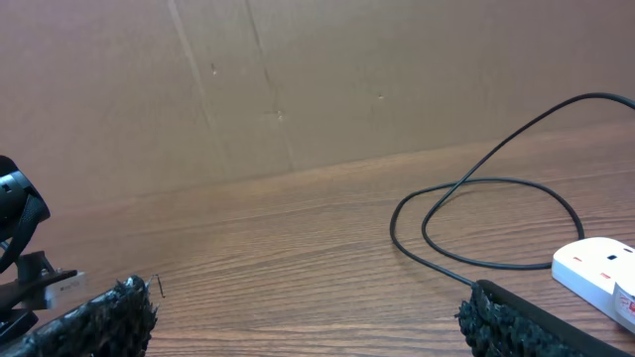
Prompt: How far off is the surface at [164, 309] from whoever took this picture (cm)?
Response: 37.9 centimetres

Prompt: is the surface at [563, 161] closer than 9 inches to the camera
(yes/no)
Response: No

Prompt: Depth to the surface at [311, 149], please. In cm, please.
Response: 64.0 centimetres

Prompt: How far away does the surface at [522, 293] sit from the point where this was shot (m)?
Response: 0.289 metres

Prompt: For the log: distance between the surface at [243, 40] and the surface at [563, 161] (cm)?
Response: 54.8 centimetres

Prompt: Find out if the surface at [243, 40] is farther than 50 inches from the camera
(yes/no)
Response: No

